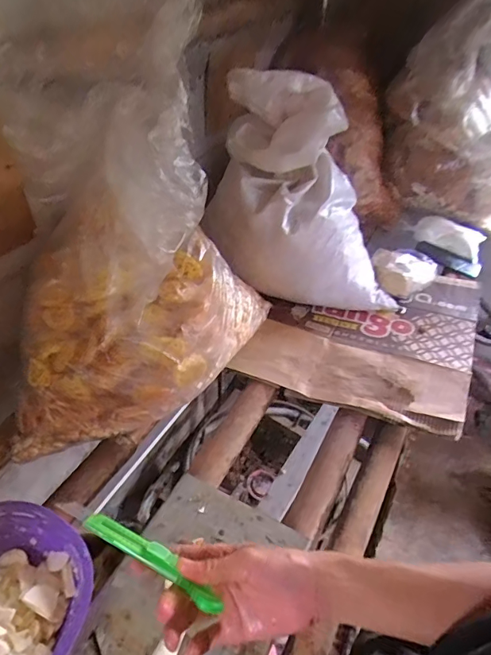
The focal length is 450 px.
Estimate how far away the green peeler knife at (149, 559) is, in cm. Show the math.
Opposite edges: (70, 502), (223, 610)
Real size parallel to the image plane: about 16.7 cm
Apparent size = sqrt((223 - 70)^2 + (610 - 502)^2) = 187 px
Distance = focal length * real size / apparent size = 450 * 16.7 / 187 = 40.2 cm
